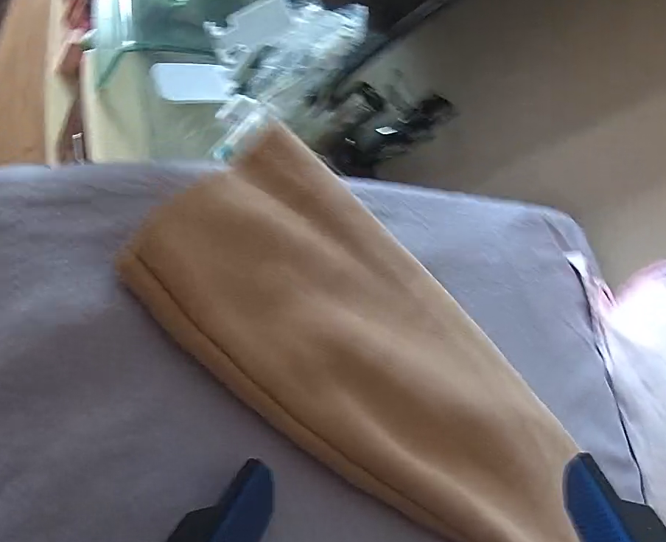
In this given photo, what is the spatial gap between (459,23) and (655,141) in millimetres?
327

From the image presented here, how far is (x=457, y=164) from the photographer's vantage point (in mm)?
697

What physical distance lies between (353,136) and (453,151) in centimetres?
18.3

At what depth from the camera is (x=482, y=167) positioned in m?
0.669

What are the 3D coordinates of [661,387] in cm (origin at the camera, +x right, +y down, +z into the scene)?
(32.4, 10.7, 35.4)

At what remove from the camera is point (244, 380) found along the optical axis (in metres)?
0.110

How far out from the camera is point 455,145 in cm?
68.5

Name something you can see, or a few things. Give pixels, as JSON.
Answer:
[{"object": "sheet", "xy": [76, 395]}]

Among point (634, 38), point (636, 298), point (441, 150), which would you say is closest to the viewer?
point (636, 298)

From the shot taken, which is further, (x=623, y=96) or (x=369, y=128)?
(x=369, y=128)

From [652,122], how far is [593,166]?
0.370 feet

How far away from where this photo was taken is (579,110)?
54.8 centimetres

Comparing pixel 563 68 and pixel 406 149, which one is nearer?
pixel 563 68

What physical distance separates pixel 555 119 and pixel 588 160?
0.245 ft

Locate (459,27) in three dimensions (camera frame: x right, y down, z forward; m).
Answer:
(0.166, -0.368, 0.590)

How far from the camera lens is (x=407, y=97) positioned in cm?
70.0

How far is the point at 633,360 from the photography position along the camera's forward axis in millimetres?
377

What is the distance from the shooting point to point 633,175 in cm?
52.3
